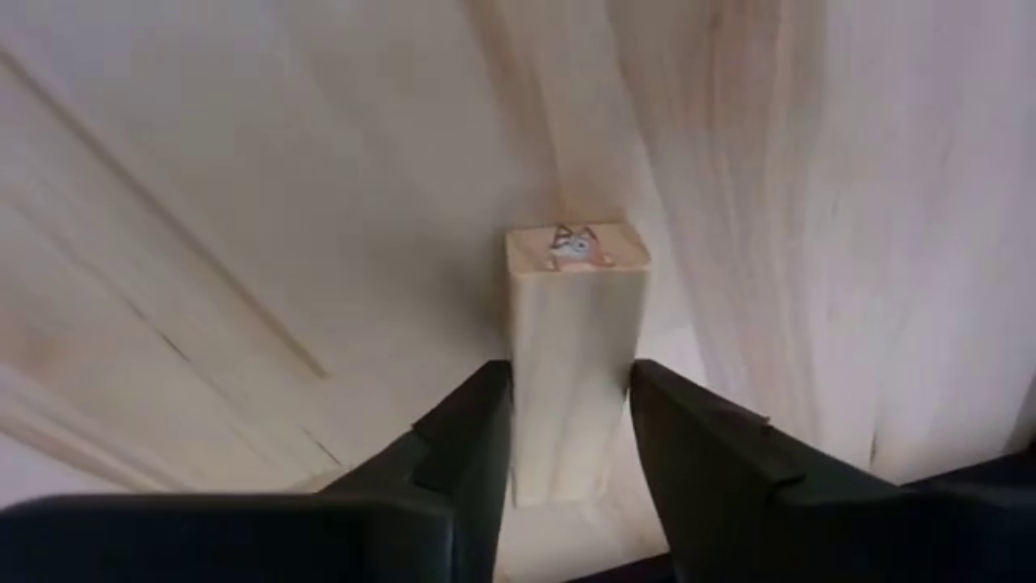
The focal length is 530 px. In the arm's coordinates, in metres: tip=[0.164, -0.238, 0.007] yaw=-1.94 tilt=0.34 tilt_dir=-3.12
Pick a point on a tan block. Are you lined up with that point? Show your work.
Tan block: pixel (570, 365)
Spot straight below the gripper: (579, 381)
Offset right in the image ≈ -0.003 m
Offset up in the image ≈ 0.011 m
Image right, in the arm's axes = (cos(yaw), sin(yaw)) = (cos(-1.94), sin(-1.94)) = (-0.361, -0.933)
Image up, in the arm's axes = (-sin(yaw), cos(yaw)) = (0.933, -0.361)
Move = offset right × image right + offset up × image up = -0.003 × (-0.361, -0.933) + 0.011 × (0.933, -0.361) = (0.011, -0.001) m
New position = tip + move = (0.164, -0.238) + (0.011, -0.001) = (0.175, -0.239) m
Distance to move = √(0.011² + (-0.001)²) = 0.011 m
Lined up (within 0.02 m)? 0.011 < 0.02, so yes
